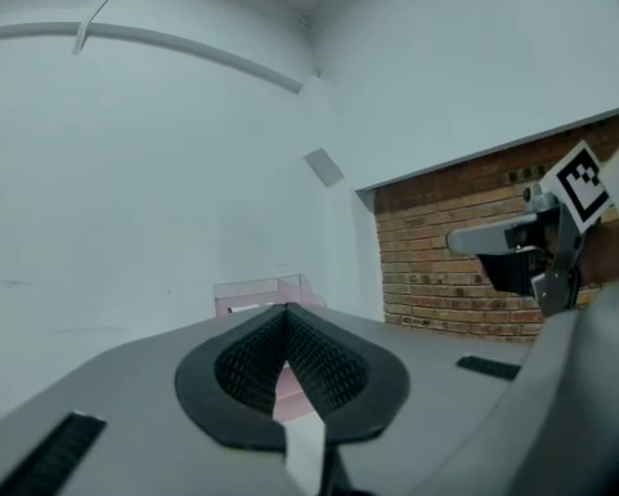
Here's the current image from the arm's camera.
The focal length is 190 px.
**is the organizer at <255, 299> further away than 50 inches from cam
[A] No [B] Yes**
[A] No

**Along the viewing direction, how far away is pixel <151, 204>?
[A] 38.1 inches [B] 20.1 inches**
[B] 20.1 inches

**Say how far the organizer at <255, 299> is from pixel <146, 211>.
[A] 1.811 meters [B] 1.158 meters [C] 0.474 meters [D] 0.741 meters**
[C] 0.474 meters

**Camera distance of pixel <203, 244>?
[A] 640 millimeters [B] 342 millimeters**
[A] 640 millimeters

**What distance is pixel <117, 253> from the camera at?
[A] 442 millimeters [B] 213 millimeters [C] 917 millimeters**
[A] 442 millimeters

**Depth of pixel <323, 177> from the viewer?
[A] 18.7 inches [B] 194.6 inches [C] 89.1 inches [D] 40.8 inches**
[D] 40.8 inches

